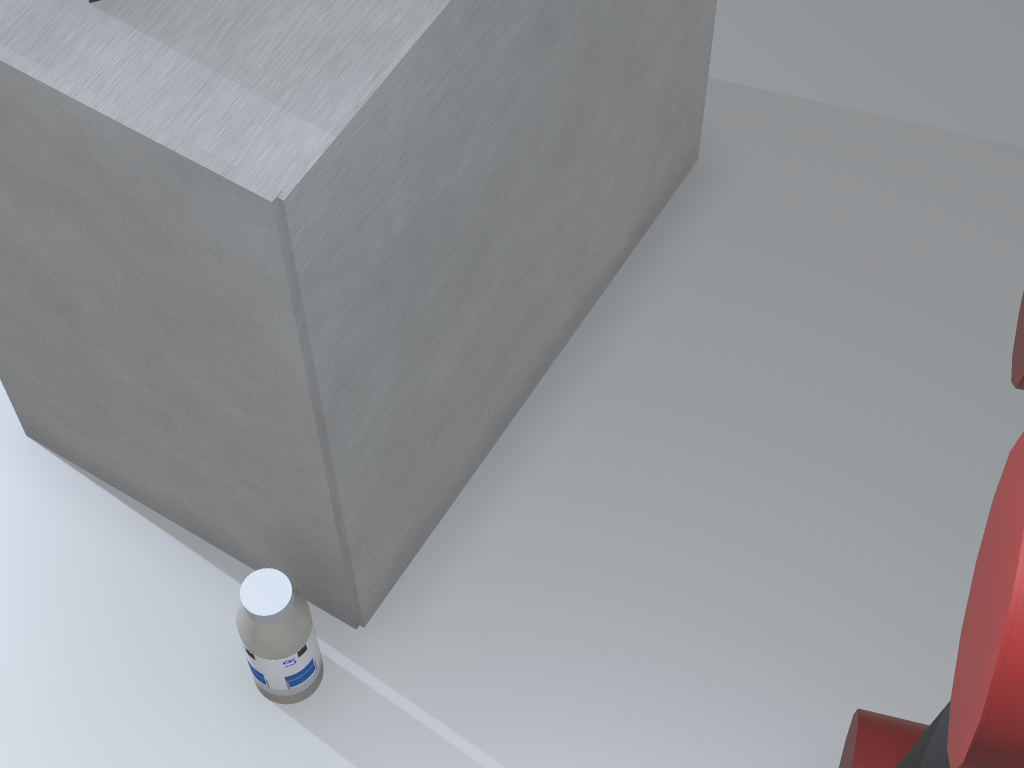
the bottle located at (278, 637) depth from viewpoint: 114 cm
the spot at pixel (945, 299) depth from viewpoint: 136 cm
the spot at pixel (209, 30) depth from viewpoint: 89 cm
